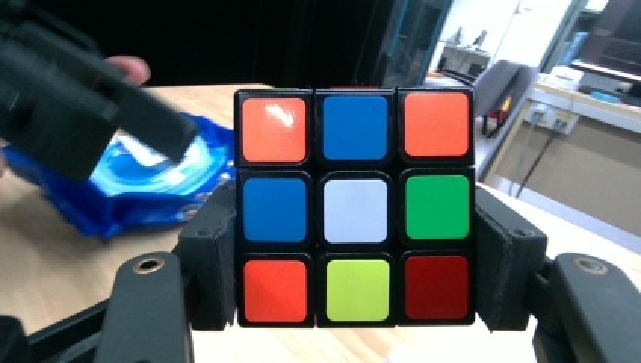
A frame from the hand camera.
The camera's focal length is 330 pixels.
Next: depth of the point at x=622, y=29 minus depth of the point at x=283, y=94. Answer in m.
Roughly 1.345 m.
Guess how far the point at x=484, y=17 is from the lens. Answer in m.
Approximately 4.048 m.
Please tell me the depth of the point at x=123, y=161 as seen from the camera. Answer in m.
It's roughly 0.268 m from the lens.
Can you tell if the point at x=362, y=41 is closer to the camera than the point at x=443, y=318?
No
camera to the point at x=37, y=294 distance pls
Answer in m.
It's roughly 0.186 m from the lens.
